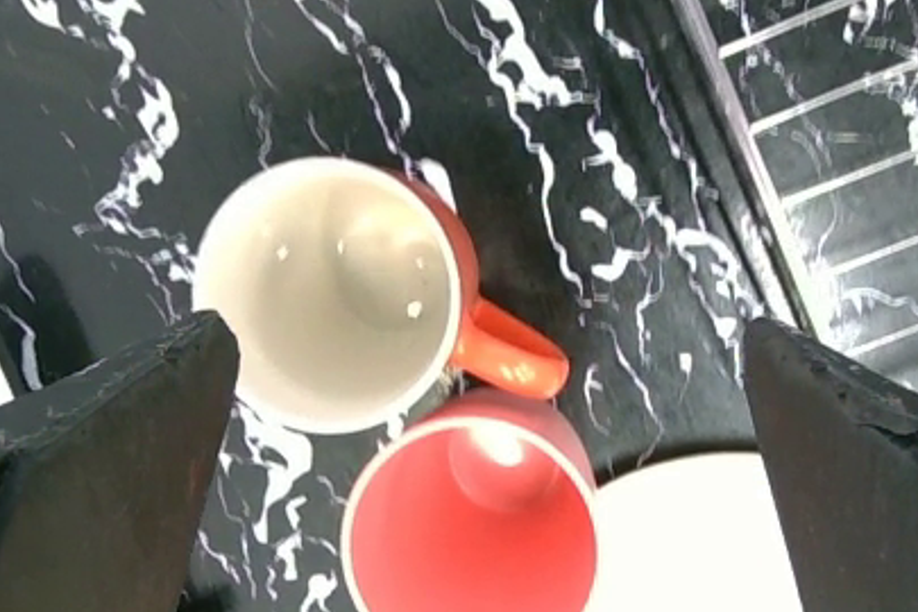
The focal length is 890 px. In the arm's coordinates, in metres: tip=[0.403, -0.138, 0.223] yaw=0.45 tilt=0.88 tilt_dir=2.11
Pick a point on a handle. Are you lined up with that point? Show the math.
Handle: at (502, 350)
Where the gripper would land if lowered straight down: (552, 271)
Gap right in the picture ≈ -0.011 m
Gap up in the picture ≈ -0.020 m
Picture right, in the arm's axes = (cos(yaw), sin(yaw)) = (cos(0.45), sin(0.45)) = (0.900, 0.435)
Picture up, in the arm's axes = (-sin(yaw), cos(yaw)) = (-0.435, 0.900)
Move = gap right · picture right + gap up · picture up = -0.011 · (0.900, 0.435) + (-0.020) · (-0.435, 0.900) = (-0.001, -0.023) m
Target = tip + move = (0.403, -0.138) + (-0.001, -0.023) = (0.402, -0.161) m
Distance to move = √((-0.001)² + (-0.023)²) = 0.023 m
Lined up (within 0.02 m)? 0.023 ≥ 0.02, so no
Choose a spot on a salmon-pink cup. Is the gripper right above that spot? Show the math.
Salmon-pink cup: at (470, 547)
Where the gripper would land if lowered straight down: (552, 271)
Gap right in the picture ≈ -0.027 m
Gap up in the picture ≈ -0.099 m
Picture right, in the arm's axes = (cos(yaw), sin(yaw)) = (cos(0.45), sin(0.45)) = (0.900, 0.435)
Picture up, in the arm's axes = (-sin(yaw), cos(yaw)) = (-0.435, 0.900)
Move = gap right · picture right + gap up · picture up = -0.027 · (0.900, 0.435) + (-0.099) · (-0.435, 0.900) = (0.019, -0.101) m
Target = tip + move = (0.403, -0.138) + (0.019, -0.101) = (0.422, -0.239) m
Distance to move = √(0.019² + (-0.101)²) = 0.103 m
Lined up (within 0.02 m)? 0.103 ≥ 0.02, so no
